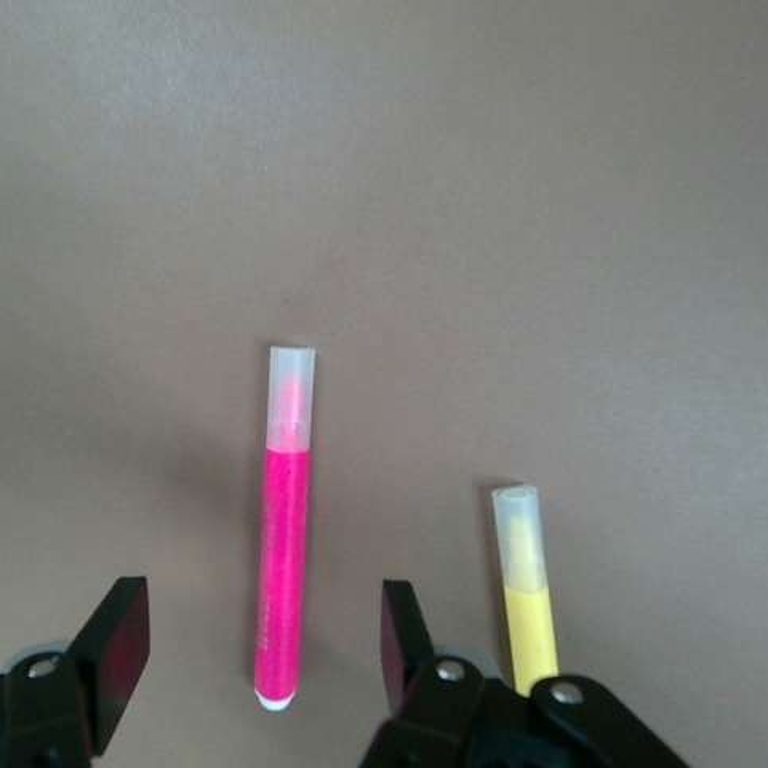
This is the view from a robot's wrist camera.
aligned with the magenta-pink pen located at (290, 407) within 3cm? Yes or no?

no

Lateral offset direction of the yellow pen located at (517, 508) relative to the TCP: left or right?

right

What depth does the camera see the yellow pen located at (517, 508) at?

~21.4cm

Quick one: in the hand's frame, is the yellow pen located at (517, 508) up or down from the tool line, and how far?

up by 1.2cm

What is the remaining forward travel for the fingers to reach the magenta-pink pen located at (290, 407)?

~5.2cm

